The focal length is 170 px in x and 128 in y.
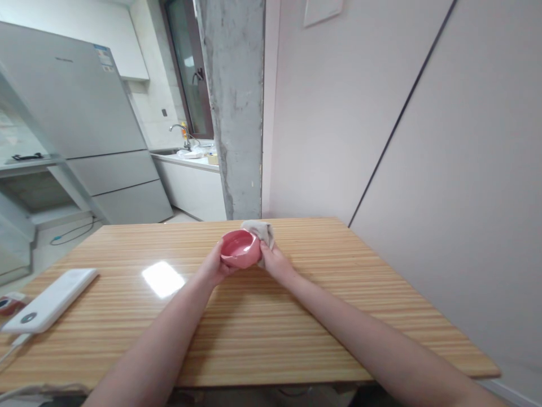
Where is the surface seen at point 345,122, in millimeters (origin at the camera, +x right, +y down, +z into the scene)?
(247, -363, 640)

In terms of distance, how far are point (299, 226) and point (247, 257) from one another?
0.302 meters

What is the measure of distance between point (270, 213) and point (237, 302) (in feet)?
1.989

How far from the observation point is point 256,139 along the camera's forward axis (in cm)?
63.4

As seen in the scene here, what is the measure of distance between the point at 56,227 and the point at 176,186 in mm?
1613

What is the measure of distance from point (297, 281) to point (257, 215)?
56.9cm

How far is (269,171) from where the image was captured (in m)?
0.758

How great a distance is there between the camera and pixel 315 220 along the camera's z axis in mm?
666

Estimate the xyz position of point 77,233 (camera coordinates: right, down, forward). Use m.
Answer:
(-2.003, 0.417, 1.493)

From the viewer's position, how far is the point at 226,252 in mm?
426

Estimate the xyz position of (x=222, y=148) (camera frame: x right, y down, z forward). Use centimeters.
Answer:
(-22.3, -32.8, 76.1)

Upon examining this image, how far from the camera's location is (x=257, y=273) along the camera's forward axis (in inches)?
16.87

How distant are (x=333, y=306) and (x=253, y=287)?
163 mm

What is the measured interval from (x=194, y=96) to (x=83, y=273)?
83.66 inches

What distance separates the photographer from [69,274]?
337 millimetres

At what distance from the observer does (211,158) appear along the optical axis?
41.56 inches

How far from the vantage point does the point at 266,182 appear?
79.8 cm

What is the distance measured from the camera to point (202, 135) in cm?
190.7
